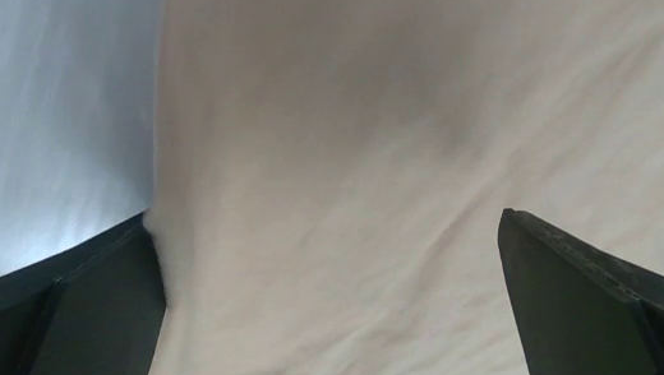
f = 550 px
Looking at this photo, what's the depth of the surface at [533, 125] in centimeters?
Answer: 16.3 centimetres.
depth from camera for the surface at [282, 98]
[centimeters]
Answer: 13.2 centimetres.
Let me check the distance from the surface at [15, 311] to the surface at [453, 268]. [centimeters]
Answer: 15.1 centimetres.
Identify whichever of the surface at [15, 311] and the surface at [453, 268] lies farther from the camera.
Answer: The surface at [453, 268].
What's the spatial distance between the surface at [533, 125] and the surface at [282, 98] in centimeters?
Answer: 7.9 centimetres.
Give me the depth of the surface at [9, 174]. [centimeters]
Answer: 13.3 centimetres.
